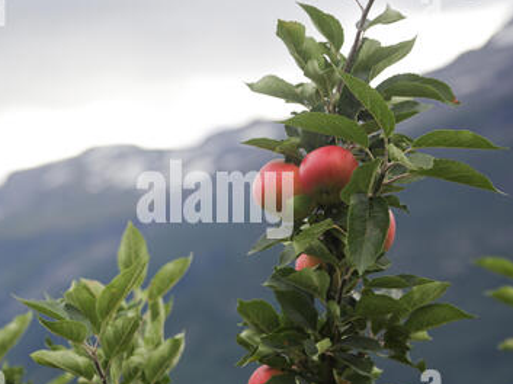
Question: Quick one: depth of the green leaf @ (457, 173)?
a) 152.2 cm
b) 47.8 cm
c) 70.4 cm
d) 103.5 cm
Answer: d) 103.5 cm

Question: Quick one: depth of pixel (425, 89)?
a) 178.2 cm
b) 107.9 cm
Answer: b) 107.9 cm

Question: Quick one: depth of pixel (330, 281)?
a) 36.7 cm
b) 53.1 cm
c) 76.9 cm
d) 111.2 cm
Answer: d) 111.2 cm

Question: Quick one: depth of pixel (387, 323)?
a) 154.9 cm
b) 217.1 cm
c) 110.5 cm
d) 78.8 cm
Answer: c) 110.5 cm

Question: Quick one: depth of pixel (340, 326)?
a) 27.0 cm
b) 54.2 cm
c) 13.4 cm
d) 108.8 cm
Answer: d) 108.8 cm

